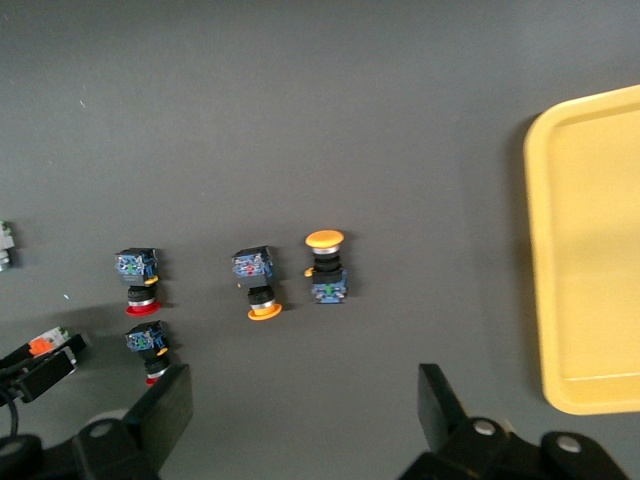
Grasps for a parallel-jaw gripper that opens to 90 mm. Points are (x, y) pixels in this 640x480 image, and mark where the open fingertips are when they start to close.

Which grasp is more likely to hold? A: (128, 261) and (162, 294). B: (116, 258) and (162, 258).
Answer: B

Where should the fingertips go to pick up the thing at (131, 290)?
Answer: [[123, 292], [170, 269]]

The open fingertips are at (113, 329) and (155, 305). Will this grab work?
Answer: No

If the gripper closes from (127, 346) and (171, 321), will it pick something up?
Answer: Yes

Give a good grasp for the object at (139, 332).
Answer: [[134, 353], [177, 333]]

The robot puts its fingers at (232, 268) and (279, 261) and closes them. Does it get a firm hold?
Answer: Yes

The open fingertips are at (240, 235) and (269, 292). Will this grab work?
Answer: No

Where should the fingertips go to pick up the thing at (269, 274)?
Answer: [[226, 270], [285, 258]]

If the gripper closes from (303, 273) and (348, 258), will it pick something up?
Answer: Yes

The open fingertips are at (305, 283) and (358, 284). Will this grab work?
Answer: Yes

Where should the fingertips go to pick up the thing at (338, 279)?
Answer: [[299, 266], [353, 264]]

